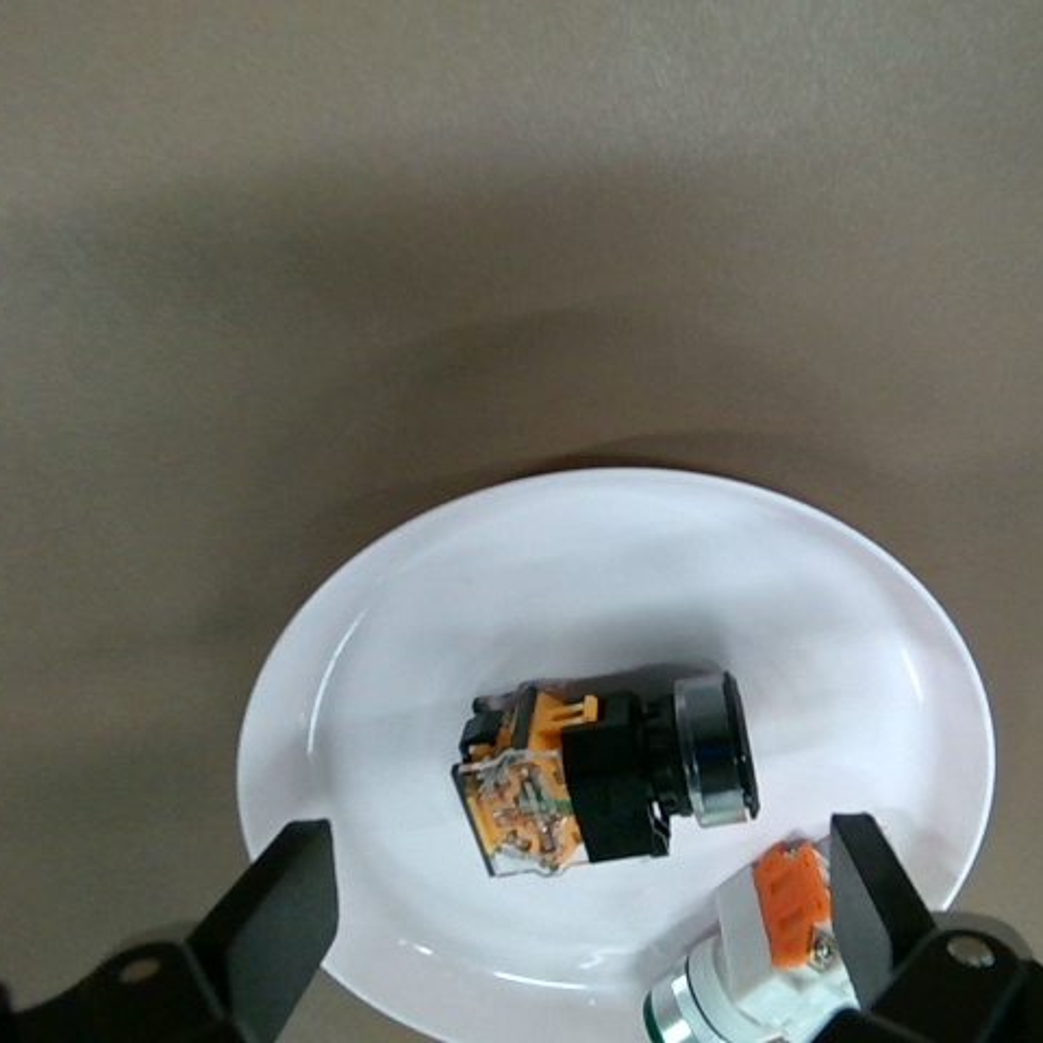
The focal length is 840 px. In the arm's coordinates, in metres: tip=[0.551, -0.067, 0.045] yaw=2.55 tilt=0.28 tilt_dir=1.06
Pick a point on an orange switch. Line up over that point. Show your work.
Orange switch: at (602, 772)
Going straight down, the gripper lands at: (584, 743)
Gap right in the picture ≈ 0.003 m
Gap up in the picture ≈ -0.005 m
Picture right, in the arm's axes = (cos(yaw), sin(yaw)) = (cos(2.55), sin(2.55)) = (-0.830, 0.558)
Picture up, in the arm's axes = (-sin(yaw), cos(yaw)) = (-0.558, -0.830)
Move = gap right × picture right + gap up × picture up = 0.003 × (-0.830, 0.558) + (-0.005) × (-0.558, -0.830) = (0.000, 0.006) m
New position = tip + move = (0.551, -0.067) + (0.000, 0.006) = (0.551, -0.061) m
Length of the move = √(0.000² + 0.006²) = 0.006 m
Lined up before moving (within 0.02 m)? 0.006 < 0.02, so yes
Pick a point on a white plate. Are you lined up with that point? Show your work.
White plate: at (416, 633)
Going straight down, the gripper lands at: (584, 743)
Gap right in the picture ≈ -0.041 m
Gap up in the picture ≈ 0.017 m
Picture right, in the arm's axes = (cos(yaw), sin(yaw)) = (cos(2.55), sin(2.55)) = (-0.830, 0.558)
Picture up, in the arm's axes = (-sin(yaw), cos(yaw)) = (-0.558, -0.830)
Move = gap right × picture right + gap up × picture up = -0.041 × (-0.830, 0.558) + 0.017 × (-0.558, -0.830) = (0.025, -0.037) m
New position = tip + move = (0.551, -0.067) + (0.025, -0.037) = (0.576, -0.104) m
Length of the move = √(0.025² + (-0.037)²) = 0.045 m
Lined up (within 0.02 m)? 0.045 ≥ 0.02, so no
